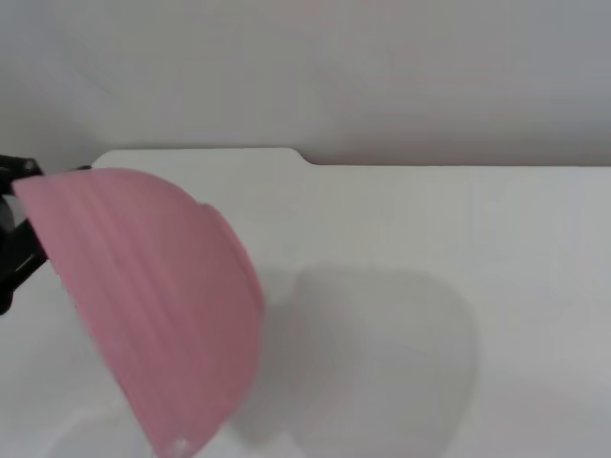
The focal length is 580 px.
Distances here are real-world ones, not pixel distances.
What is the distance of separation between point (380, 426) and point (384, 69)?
0.26m

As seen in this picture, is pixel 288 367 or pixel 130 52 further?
pixel 130 52

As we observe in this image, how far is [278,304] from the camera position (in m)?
0.46

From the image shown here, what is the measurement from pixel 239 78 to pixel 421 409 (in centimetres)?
33.8

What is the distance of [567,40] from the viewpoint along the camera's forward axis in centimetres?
36.4

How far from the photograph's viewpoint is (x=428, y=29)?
39.9cm

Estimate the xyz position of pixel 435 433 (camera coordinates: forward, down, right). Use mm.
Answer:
(336, 117, 71)

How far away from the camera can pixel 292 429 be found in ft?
1.26

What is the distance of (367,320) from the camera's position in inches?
16.09

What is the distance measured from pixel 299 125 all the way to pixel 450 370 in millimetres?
294

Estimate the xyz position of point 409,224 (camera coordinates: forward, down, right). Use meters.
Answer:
(0.447, -0.004, 0.075)

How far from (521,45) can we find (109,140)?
0.57 meters

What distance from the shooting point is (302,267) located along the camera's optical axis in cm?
47.4

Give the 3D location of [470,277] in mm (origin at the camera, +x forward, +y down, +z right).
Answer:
(389, 31, 106)

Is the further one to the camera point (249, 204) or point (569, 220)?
point (249, 204)

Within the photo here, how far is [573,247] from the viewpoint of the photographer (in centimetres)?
36.7

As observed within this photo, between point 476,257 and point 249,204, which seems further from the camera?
point 249,204

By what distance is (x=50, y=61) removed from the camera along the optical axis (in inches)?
25.86

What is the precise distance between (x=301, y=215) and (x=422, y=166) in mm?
120

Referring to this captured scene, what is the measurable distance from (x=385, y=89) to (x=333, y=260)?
144 millimetres

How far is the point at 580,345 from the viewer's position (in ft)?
1.07
